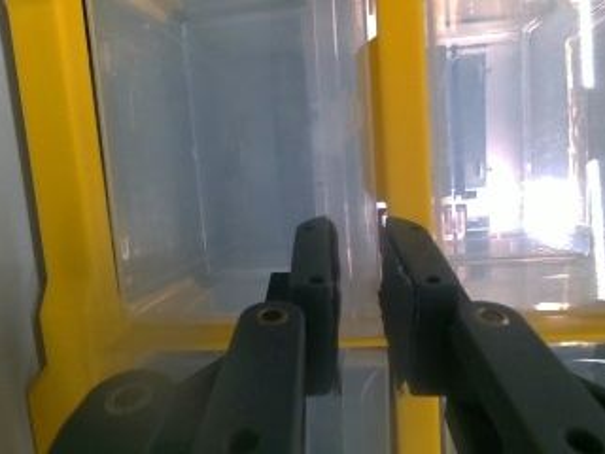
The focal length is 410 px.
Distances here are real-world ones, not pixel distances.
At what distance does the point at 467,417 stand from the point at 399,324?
20mm

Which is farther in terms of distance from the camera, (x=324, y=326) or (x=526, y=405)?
(x=324, y=326)

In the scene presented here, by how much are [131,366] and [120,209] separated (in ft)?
0.135

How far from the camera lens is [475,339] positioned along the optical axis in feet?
0.206

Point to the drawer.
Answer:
(235, 161)

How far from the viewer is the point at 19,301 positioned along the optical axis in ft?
0.395

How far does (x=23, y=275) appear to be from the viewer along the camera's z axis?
0.118 metres

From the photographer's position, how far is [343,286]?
92 mm

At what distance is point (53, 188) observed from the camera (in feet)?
0.322

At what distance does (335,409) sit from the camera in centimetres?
9.6

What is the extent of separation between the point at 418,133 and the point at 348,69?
0.020 metres

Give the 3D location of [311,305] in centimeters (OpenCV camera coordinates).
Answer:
(0.2, 1.4, 7.6)

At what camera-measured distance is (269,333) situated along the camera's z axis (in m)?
0.066

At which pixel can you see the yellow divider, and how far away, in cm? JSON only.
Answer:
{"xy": [403, 104], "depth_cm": 8.5}

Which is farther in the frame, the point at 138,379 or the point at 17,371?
the point at 17,371

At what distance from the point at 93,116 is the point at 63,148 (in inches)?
0.41

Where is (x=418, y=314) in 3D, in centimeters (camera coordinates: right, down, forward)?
(2.1, 1.6, 7.2)

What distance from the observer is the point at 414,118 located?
8.6 cm

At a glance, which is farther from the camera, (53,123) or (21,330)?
(21,330)
